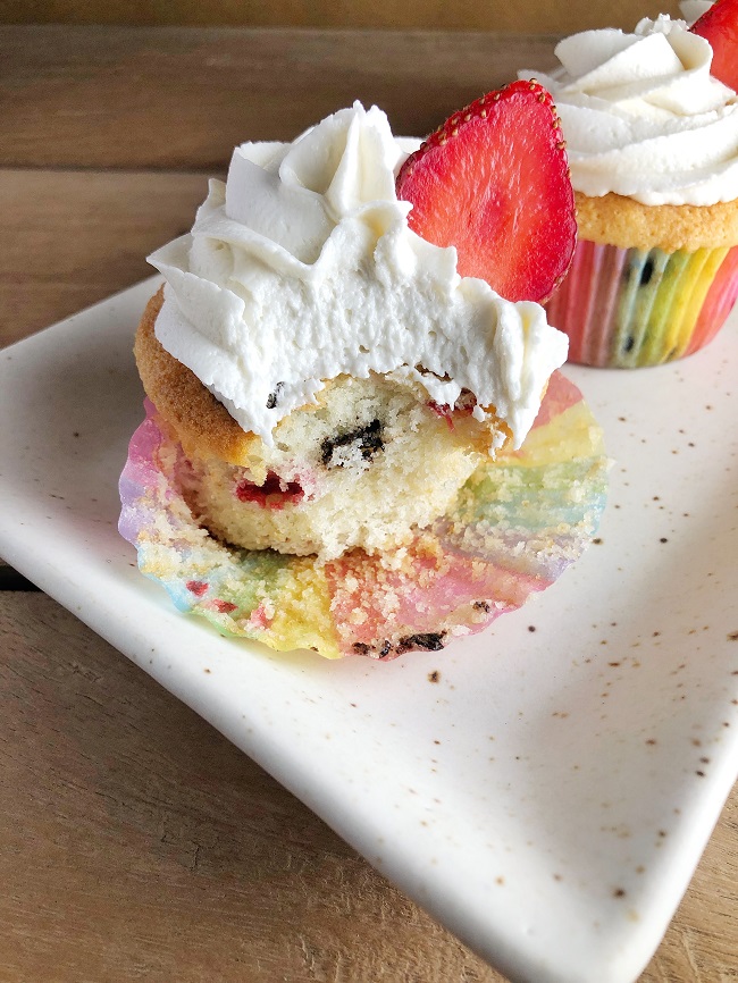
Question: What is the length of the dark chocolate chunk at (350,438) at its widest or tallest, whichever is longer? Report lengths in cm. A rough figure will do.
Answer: around 1 centimeter

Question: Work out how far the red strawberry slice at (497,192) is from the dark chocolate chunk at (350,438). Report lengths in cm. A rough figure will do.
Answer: around 5 centimeters

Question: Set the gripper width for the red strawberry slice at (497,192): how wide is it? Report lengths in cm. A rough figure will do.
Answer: around 3 centimeters

